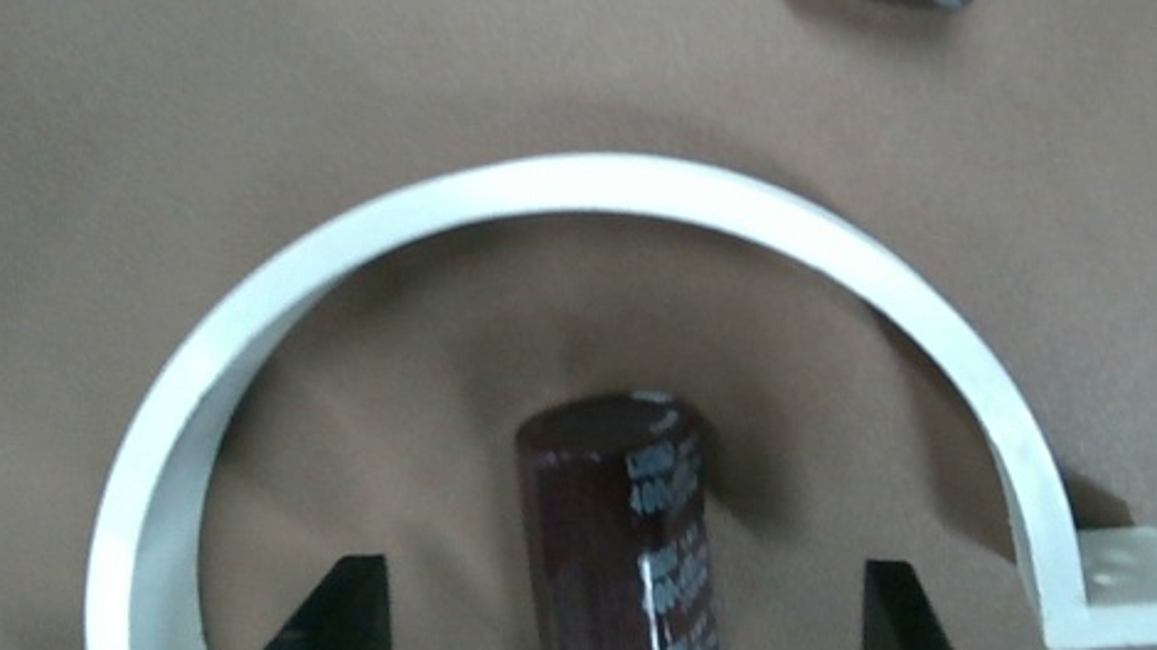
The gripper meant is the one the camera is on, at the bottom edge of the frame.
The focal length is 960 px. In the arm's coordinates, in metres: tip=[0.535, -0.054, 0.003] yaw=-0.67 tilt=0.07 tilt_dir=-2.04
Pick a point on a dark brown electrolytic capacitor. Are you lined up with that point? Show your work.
Dark brown electrolytic capacitor: pixel (628, 611)
Going straight down, the gripper lands at: (624, 624)
Offset right in the image: about 0.002 m
Offset up in the image: about 0.010 m
Image right, in the arm's axes = (cos(yaw), sin(yaw)) = (cos(-0.67), sin(-0.67)) = (0.784, -0.621)
Image up, in the arm's axes = (-sin(yaw), cos(yaw)) = (0.621, 0.784)
Move = offset right * image right + offset up * image up = 0.002 * (0.784, -0.621) + 0.010 * (0.621, 0.784) = (0.008, 0.007) m
Target = tip + move = (0.535, -0.054) + (0.008, 0.007) = (0.543, -0.047) m
Length of the move = sqrt(0.008^2 + 0.007^2) = 0.011 m
Lined up (within 0.02 m)? 0.011 < 0.02, so yes
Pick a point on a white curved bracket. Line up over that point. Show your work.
White curved bracket: pixel (628, 193)
Going straight down, the gripper lands at: (624, 624)
Offset right in the image: about 0.003 m
Offset up in the image: about 0.075 m
Image right, in the arm's axes = (cos(yaw), sin(yaw)) = (cos(-0.67), sin(-0.67)) = (0.784, -0.621)
Image up, in the arm's axes = (-sin(yaw), cos(yaw)) = (0.621, 0.784)
Move = offset right * image right + offset up * image up = 0.003 * (0.784, -0.621) + 0.075 * (0.621, 0.784) = (0.049, 0.057) m
Target = tip + move = (0.535, -0.054) + (0.049, 0.057) = (0.584, 0.003) m
Length of the move = sqrt(0.049^2 + 0.057^2) = 0.075 m
Lined up before moving (within 0.02 m)? 0.075 >= 0.02, so no
